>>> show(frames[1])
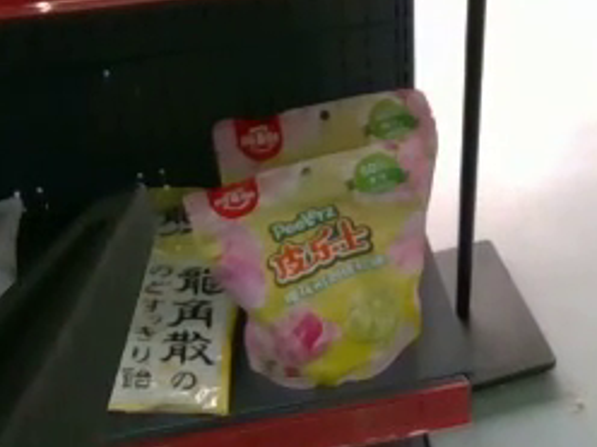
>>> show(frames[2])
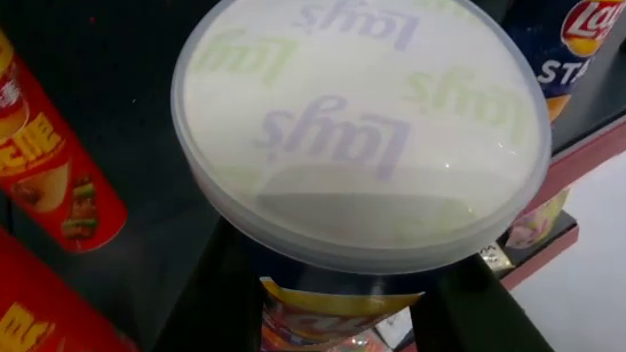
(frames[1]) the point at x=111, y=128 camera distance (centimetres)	80.3
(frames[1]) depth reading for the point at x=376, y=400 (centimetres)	65.5
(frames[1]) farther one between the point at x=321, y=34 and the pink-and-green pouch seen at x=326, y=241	point at x=321, y=34
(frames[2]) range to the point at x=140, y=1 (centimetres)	37.3
